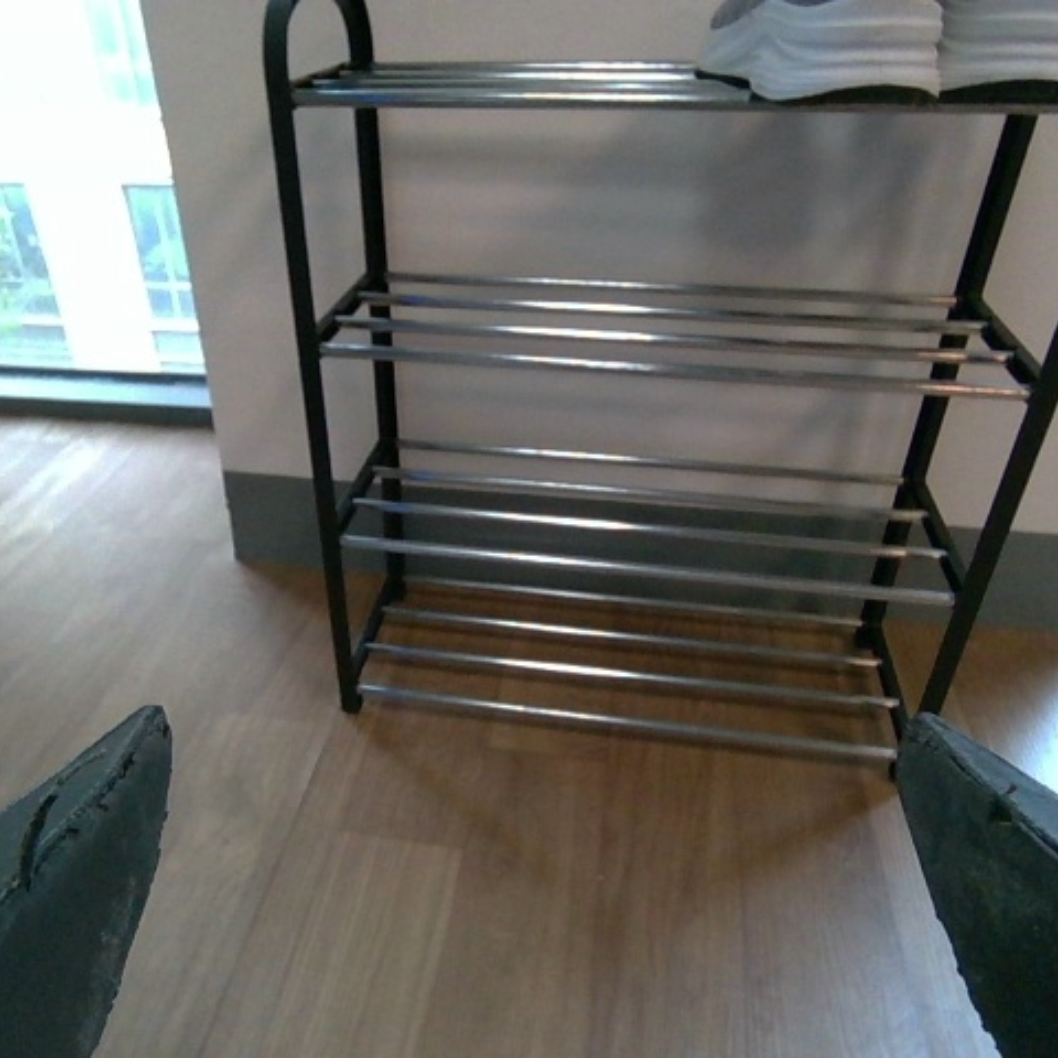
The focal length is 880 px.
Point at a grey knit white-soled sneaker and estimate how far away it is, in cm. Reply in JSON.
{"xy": [799, 49], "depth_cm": 45.5}
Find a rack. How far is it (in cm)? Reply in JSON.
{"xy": [739, 644], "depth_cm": 88.6}
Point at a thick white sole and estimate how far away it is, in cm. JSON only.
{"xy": [995, 38], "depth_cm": 43.7}
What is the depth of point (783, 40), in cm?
46.1
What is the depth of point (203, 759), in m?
0.797
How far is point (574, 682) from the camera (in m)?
0.859
